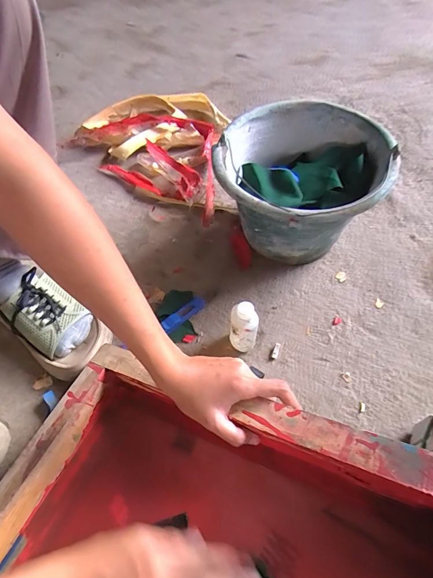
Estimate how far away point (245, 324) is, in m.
0.416
